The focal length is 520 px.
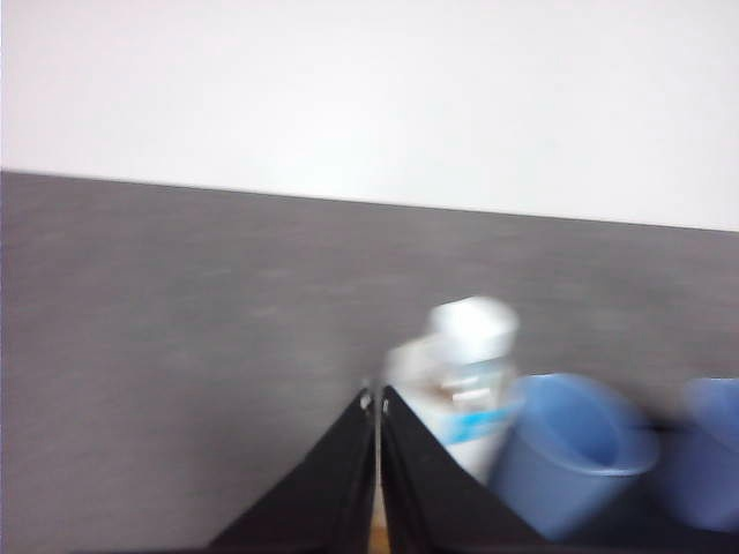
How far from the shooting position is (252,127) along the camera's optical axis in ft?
2.269

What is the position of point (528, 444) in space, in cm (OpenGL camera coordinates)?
(9.8, -11.0, -34.6)

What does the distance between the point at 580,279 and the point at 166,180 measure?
0.591 meters

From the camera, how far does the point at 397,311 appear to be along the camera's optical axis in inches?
23.93

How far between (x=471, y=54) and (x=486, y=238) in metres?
0.258

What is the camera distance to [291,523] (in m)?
0.071

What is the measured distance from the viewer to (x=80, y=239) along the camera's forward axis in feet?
1.929

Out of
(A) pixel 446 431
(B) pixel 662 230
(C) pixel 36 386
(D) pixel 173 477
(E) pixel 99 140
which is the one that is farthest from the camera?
(B) pixel 662 230

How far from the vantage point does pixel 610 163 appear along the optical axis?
0.872 m

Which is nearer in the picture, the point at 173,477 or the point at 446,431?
the point at 446,431

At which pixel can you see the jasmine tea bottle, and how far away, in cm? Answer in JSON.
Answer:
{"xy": [462, 382], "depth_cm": 26.8}

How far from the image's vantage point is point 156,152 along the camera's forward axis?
2.247 ft

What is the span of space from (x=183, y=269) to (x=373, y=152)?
0.320 meters

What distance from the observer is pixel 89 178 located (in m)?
0.691

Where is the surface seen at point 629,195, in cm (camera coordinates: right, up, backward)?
(44.2, 14.5, -92.7)

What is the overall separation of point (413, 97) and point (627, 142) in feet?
1.254

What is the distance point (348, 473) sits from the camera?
83 millimetres

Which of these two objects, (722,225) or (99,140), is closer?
(99,140)
